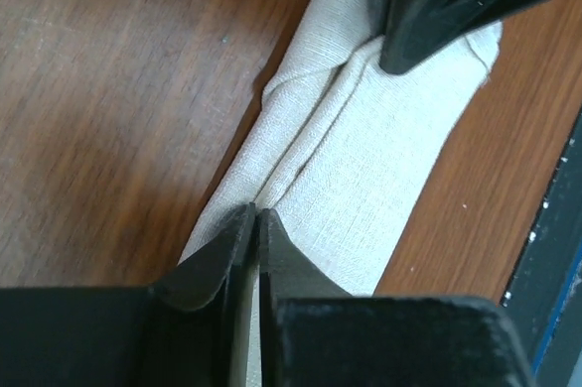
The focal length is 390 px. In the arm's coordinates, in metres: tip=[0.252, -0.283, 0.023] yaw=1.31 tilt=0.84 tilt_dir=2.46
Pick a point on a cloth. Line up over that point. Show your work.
Cloth: pixel (338, 154)
Going straight down, the gripper lands at: (247, 209)
Error right in the image ≈ 0.033 m
Error up in the image ≈ 0.022 m
Image right, in the arm's axes = (cos(yaw), sin(yaw)) = (cos(1.31), sin(1.31)) = (0.258, 0.966)
Image up, in the arm's axes = (-sin(yaw), cos(yaw)) = (-0.966, 0.258)
Move = error right * image right + error up * image up = 0.033 * (0.258, 0.966) + 0.022 * (-0.966, 0.258) = (-0.013, 0.038) m
New position = tip + move = (0.252, -0.283) + (-0.013, 0.038) = (0.239, -0.245) m
Distance to move = sqrt((-0.013)^2 + 0.038^2) = 0.040 m
Lined up before moving (within 0.02 m)? 0.040 >= 0.02, so no
